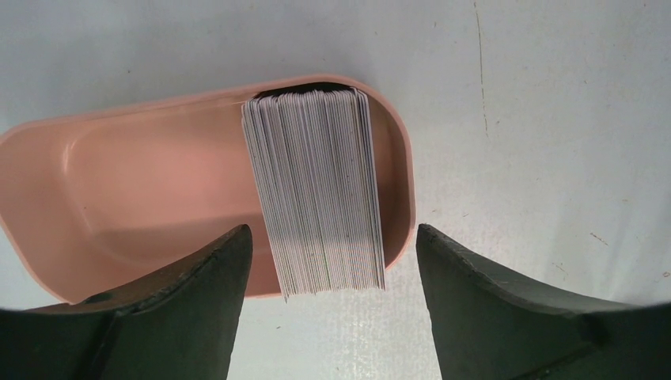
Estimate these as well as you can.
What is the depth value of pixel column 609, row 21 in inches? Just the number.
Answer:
6
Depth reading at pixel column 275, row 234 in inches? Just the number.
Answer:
6
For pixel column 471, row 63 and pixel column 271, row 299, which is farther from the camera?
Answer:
pixel column 271, row 299
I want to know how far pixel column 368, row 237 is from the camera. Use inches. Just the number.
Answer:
6
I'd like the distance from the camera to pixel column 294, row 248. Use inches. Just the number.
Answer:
6
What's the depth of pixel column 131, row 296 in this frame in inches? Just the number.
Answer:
3
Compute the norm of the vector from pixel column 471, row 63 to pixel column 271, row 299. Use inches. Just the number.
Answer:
7
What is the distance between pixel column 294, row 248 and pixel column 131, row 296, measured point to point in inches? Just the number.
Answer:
3
